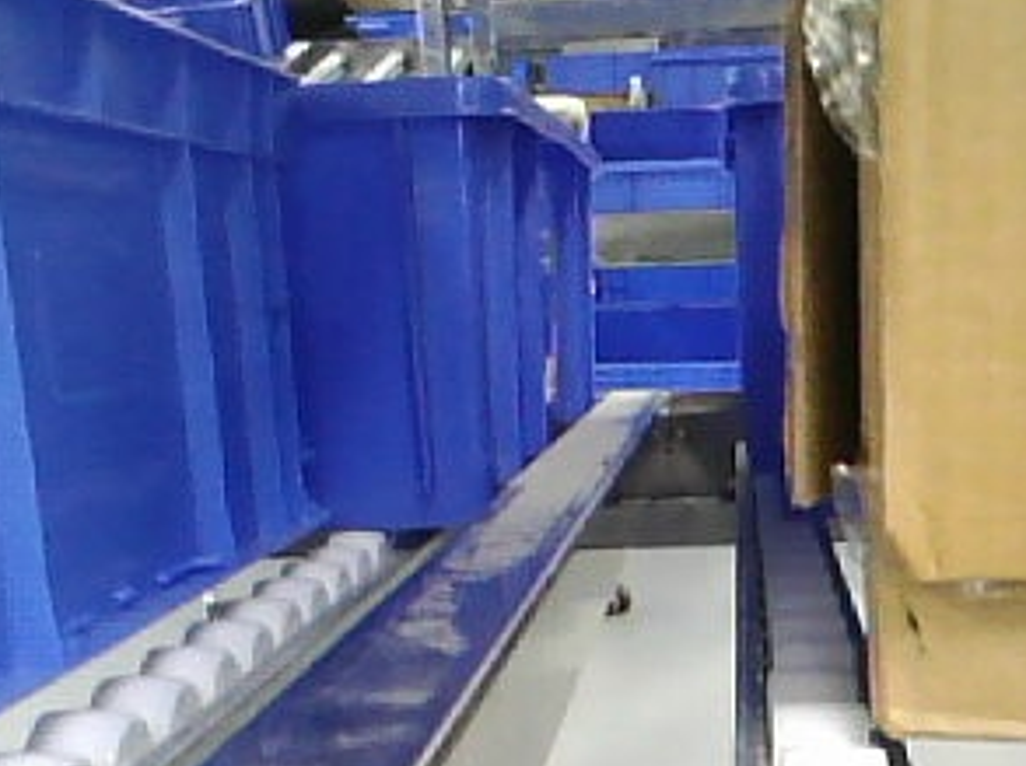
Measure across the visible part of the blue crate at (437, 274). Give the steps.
True span ~ 16.9 cm
Opposite edges: (437, 78), (437, 522)
Span in the image = 522 - 78 = 444 px
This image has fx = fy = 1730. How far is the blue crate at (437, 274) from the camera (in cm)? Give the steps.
Distance = focal length * true span / span in the image = 1730 * 16.9 / 444 = 65.8 cm
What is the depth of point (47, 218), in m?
0.416
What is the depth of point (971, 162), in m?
0.326
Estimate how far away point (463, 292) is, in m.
0.674
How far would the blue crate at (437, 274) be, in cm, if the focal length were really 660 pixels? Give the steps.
Distance = focal length * true span / span in the image = 660 * 16.9 / 444 = 25.1 cm
